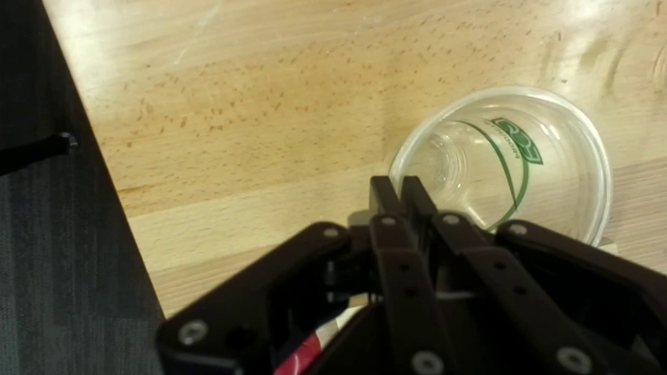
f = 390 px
Question: depth of the spot at 165,98
I need it in cm. Tell me briefly.
Answer: Depth: 25.9 centimetres.

Question: If you measured straight from the spot at 660,92 to the spot at 344,124 with a ruler, what would you get in cm? Tell me briefly.
Answer: Just about 21.5 centimetres.

Question: What distance is the spot at 660,92 from the camera at in cm? Tell me briefly.
Answer: 26.4 centimetres from the camera.

Question: In this picture, how far from the camera is the spot at 189,75 in cm? Tell me briefly.
Answer: 25.5 centimetres.

Question: please estimate depth for the spot at 196,273
I need it in cm. Tell me briefly.
Answer: That's 28.2 centimetres.

Question: Give the depth of the spot at 613,55 relative to the camera. I need it in cm. Tell me briefly.
Answer: Roughly 25.6 centimetres.

Question: Let me know the depth of the spot at 344,124. I need it in cm. Tell me briefly.
Answer: About 26.1 centimetres from the camera.

